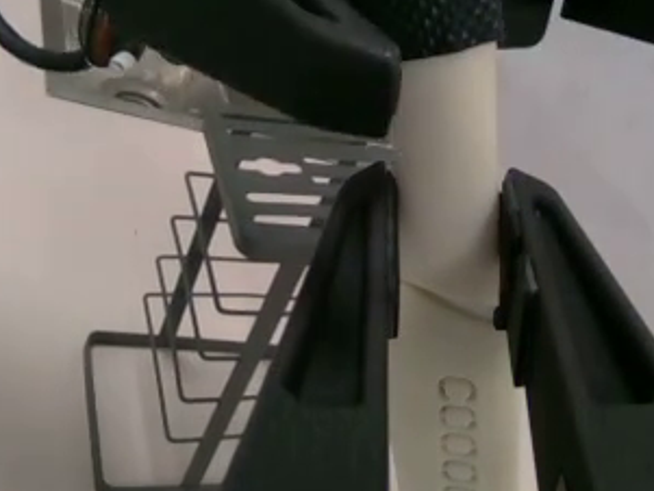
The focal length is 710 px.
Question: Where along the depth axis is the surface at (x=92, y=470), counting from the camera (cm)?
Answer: ~41.5 cm

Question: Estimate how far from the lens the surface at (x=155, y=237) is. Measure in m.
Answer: ~0.586 m

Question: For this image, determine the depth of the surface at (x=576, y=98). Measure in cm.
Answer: ~81.8 cm

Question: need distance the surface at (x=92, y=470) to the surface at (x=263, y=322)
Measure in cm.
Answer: ~15.3 cm

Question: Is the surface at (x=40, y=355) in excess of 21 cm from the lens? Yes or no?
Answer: Yes

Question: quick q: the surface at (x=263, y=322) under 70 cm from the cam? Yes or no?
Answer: Yes

